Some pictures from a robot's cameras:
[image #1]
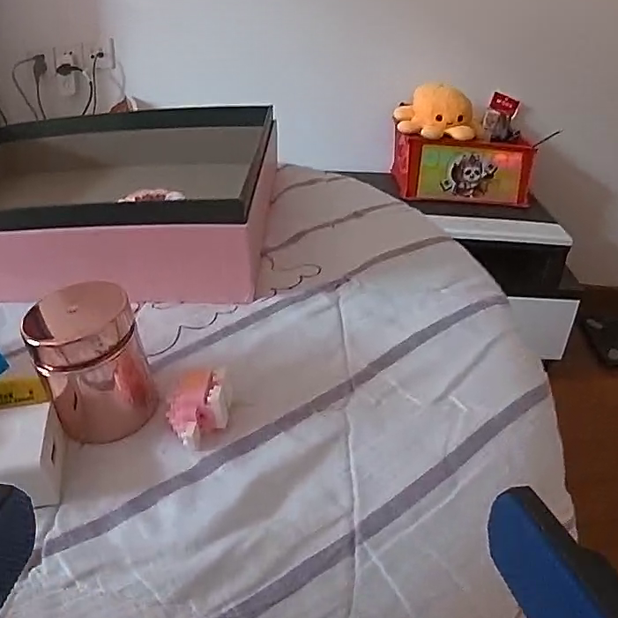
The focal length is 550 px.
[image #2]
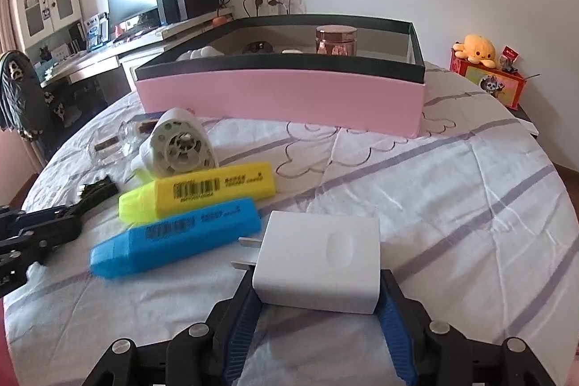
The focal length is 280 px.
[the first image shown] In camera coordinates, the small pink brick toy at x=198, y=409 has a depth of 8.1 inches.
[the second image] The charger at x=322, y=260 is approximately 1.9 inches in width.
